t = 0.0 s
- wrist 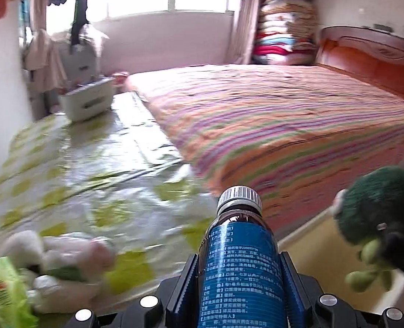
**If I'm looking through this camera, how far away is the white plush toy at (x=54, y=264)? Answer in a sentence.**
The z-distance from the camera to the white plush toy at (x=54, y=264) is 202 millimeters.

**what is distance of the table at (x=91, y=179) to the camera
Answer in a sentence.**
From where the picture was taken, the table at (x=91, y=179) is about 416 millimeters away.

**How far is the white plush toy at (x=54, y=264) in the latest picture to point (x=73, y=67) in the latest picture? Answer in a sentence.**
The vector from the white plush toy at (x=54, y=264) in the latest picture to point (x=73, y=67) in the latest picture has a length of 2071 millimeters.

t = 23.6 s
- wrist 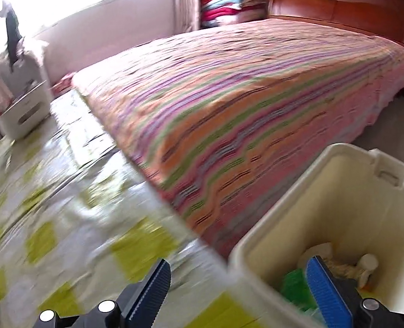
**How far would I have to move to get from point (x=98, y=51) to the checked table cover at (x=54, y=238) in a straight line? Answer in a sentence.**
A straight line from point (x=98, y=51) to the checked table cover at (x=54, y=238) would be 2657 millimeters long.

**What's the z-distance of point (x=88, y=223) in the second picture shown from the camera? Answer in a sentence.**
The camera sees point (x=88, y=223) in the second picture shown at a depth of 228 millimeters.

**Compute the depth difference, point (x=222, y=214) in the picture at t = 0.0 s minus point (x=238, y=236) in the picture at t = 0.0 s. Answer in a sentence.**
Taking point (x=238, y=236) in the picture at t = 0.0 s as the reference, point (x=222, y=214) in the picture at t = 0.0 s is farther away by 24 millimeters.

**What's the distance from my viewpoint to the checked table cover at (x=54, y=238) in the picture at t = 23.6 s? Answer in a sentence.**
The checked table cover at (x=54, y=238) in the picture at t = 23.6 s appears at a camera distance of 222 millimeters.

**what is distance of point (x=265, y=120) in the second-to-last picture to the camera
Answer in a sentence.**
As far as I can tell, point (x=265, y=120) in the second-to-last picture is 591 millimeters from the camera.

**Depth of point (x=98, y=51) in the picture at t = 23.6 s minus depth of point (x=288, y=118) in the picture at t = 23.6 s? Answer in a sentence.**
With point (x=288, y=118) in the picture at t = 23.6 s set to zero depth, point (x=98, y=51) in the picture at t = 23.6 s sits at 1745 millimeters.

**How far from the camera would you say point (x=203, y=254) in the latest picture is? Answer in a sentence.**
Along the camera's viewing axis, point (x=203, y=254) in the latest picture is 175 millimeters out.

